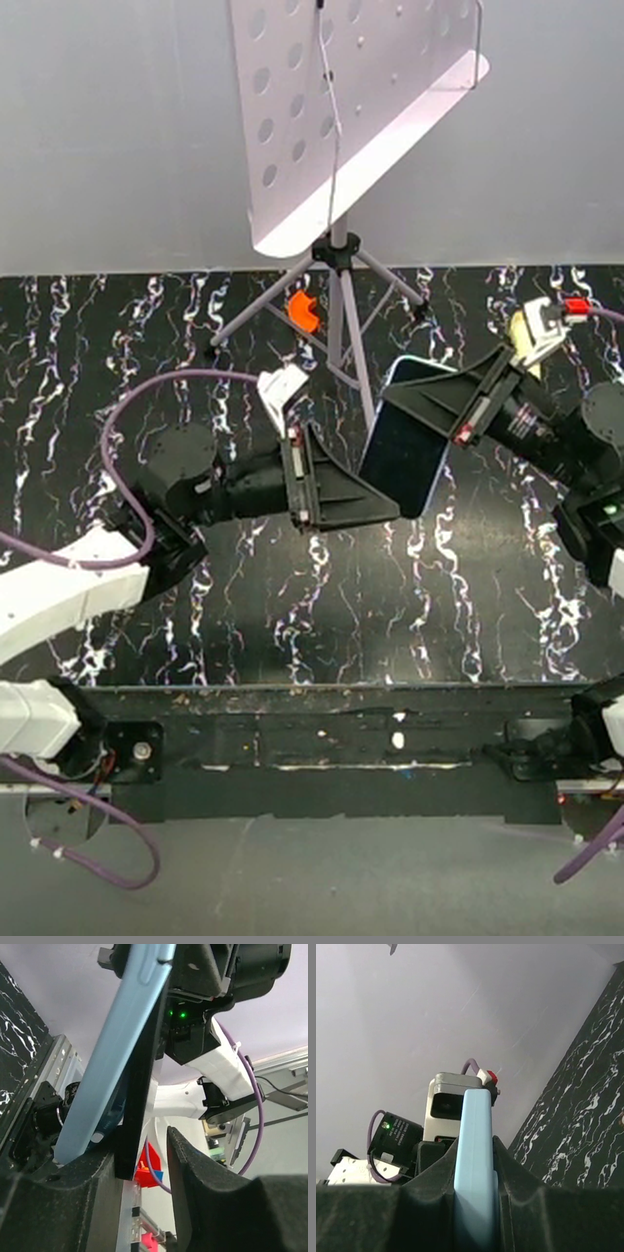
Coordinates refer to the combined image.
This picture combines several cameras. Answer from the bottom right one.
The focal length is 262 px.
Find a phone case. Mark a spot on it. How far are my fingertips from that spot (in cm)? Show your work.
Where the fingertips would meet: pixel (479, 1141), depth ≈ 14.9 cm
Phone case: pixel (475, 1164), depth ≈ 8.3 cm
Ahead = object depth - fingertip depth = 8.3 - 14.9 = -6.6 cm
Right of the fingertips ≈ 0.0 cm
Down from the fingertips ≈ -0.1 cm
Distance = sqrt(ahead^2 + right^2 + down^2) = sqrt((-6.6)^2 + 0.0^2 + (-0.1)^2) = 6.6 cm
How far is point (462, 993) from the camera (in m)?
0.737
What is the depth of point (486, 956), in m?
0.726
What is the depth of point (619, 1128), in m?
0.489
